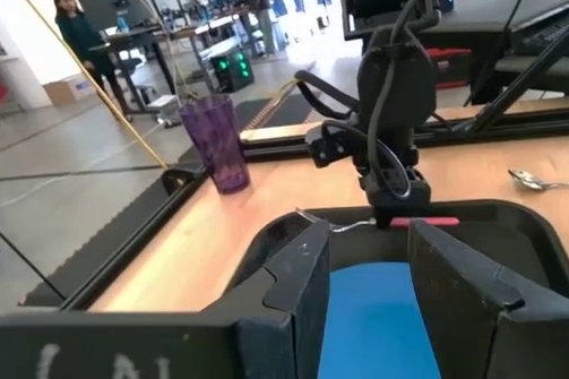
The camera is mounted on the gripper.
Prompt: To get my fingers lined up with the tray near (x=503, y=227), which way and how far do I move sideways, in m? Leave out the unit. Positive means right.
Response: 0.190

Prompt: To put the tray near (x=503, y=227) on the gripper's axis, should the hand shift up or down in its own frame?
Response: down

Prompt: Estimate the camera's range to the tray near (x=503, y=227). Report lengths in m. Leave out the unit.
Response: 0.439

